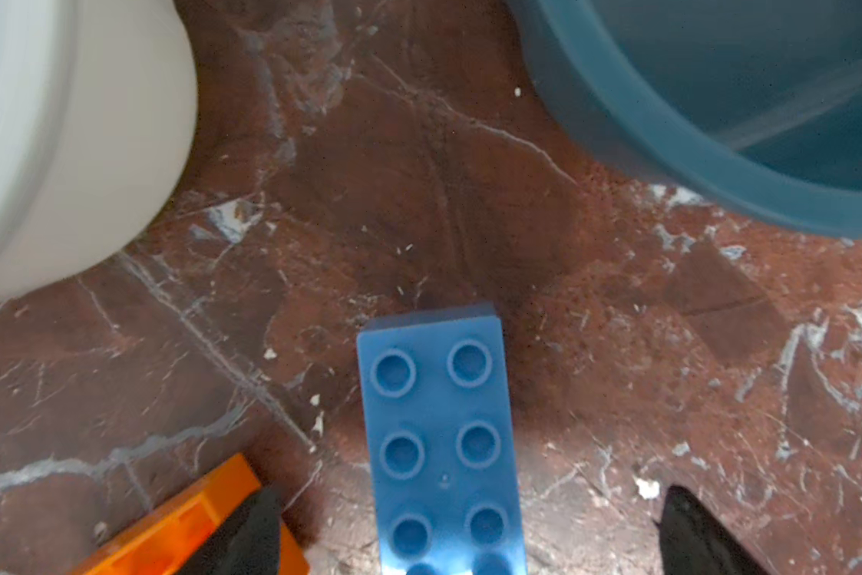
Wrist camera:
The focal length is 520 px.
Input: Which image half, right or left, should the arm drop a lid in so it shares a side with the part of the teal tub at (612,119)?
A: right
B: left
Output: A
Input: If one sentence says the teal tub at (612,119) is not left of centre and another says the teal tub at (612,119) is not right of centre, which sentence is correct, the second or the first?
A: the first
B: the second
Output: A
